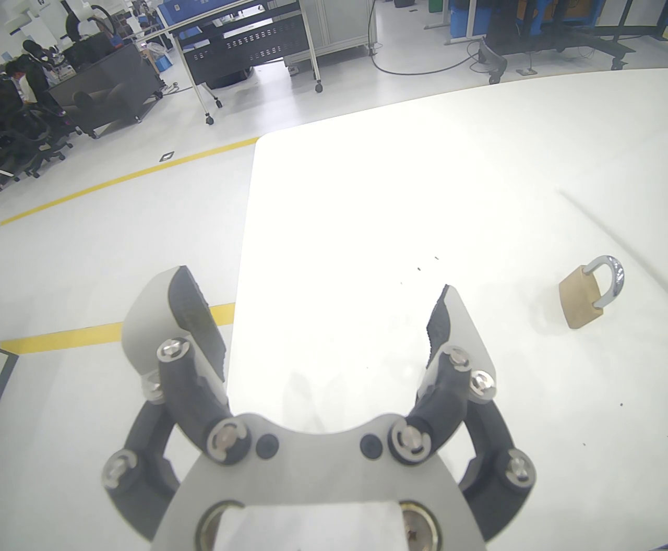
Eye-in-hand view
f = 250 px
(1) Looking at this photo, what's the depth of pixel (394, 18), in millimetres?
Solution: about 3289 mm
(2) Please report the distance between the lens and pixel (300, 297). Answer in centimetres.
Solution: about 27.5 cm
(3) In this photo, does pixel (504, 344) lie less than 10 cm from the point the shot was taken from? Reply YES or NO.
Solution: NO
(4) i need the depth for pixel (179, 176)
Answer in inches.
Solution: about 79.0 in
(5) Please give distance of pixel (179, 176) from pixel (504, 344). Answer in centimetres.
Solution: about 240.8 cm
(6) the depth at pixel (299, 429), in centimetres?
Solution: about 20.7 cm
